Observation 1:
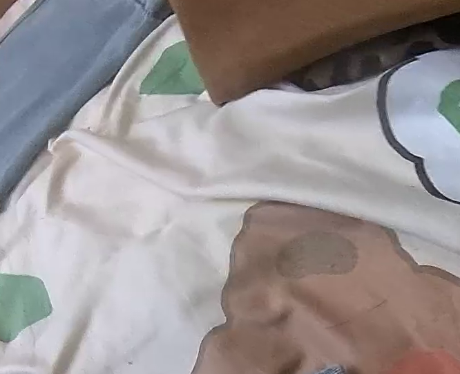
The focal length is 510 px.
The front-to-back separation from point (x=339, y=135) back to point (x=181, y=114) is 54 mm.
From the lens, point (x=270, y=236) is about 225 mm away.
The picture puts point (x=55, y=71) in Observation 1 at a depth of 394 mm.
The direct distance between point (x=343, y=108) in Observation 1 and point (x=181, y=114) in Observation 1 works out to 95 mm.
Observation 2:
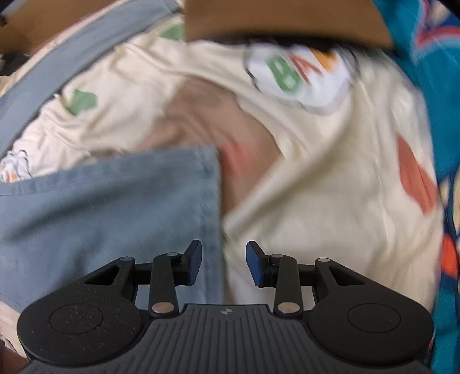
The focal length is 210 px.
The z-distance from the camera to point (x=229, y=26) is 211 mm.
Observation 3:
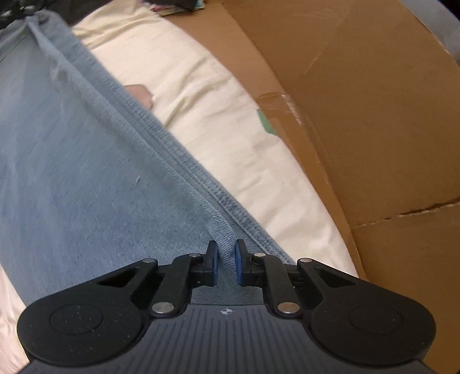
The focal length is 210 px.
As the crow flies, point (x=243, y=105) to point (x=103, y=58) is 207 mm.
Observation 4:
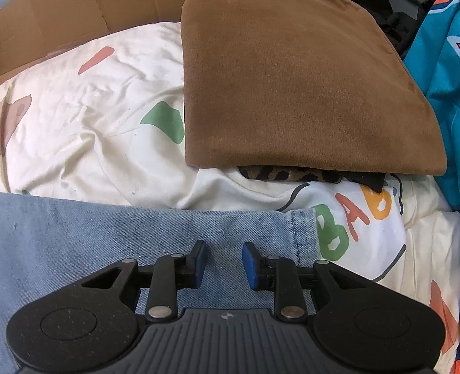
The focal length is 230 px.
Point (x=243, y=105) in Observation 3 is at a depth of 236 mm.
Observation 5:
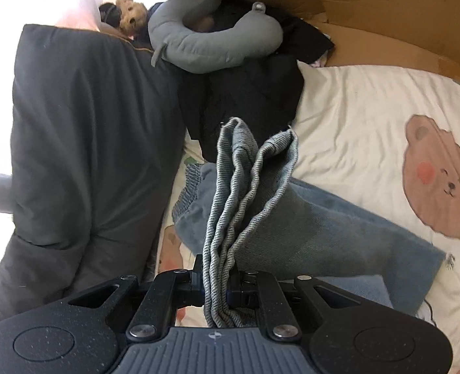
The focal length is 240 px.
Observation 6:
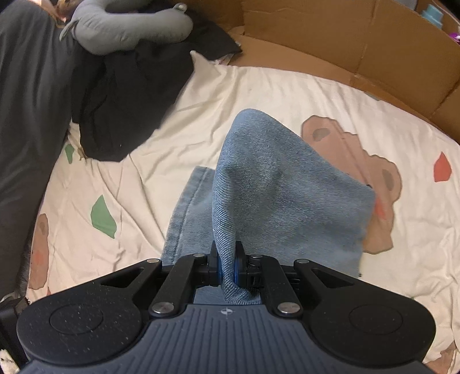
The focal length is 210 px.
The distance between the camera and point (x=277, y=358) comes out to 39 mm.
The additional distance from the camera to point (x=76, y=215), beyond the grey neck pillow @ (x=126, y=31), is 75 mm.
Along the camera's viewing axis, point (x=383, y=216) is 256 mm out.
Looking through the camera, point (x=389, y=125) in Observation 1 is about 217 mm away.
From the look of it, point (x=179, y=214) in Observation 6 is 252 mm from the camera.
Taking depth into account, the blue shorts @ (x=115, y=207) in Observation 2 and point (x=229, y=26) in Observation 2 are 252 mm apart.
